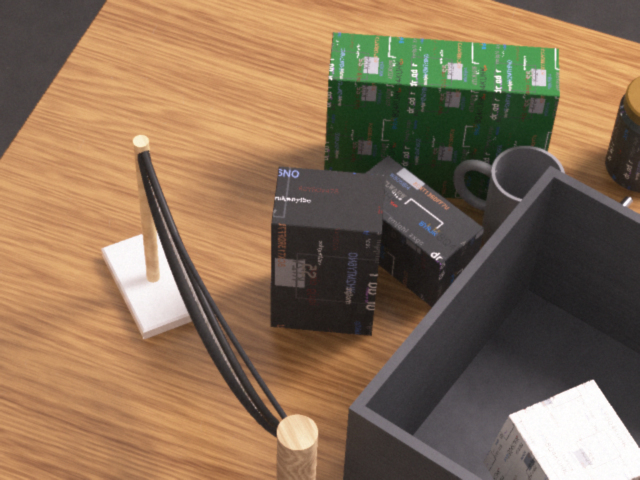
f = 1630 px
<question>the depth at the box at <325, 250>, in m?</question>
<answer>Around 1.39 meters</answer>
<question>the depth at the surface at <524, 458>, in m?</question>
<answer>Around 1.29 meters</answer>
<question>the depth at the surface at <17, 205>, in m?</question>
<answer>Around 1.57 meters</answer>
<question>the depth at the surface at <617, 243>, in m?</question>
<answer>Around 1.39 meters</answer>
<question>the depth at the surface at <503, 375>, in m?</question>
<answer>Around 1.46 meters</answer>
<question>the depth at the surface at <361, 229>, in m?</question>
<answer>Around 1.37 meters</answer>
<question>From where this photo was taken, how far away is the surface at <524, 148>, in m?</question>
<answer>Around 1.51 meters</answer>
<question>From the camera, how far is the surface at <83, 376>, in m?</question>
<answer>Around 1.45 meters</answer>
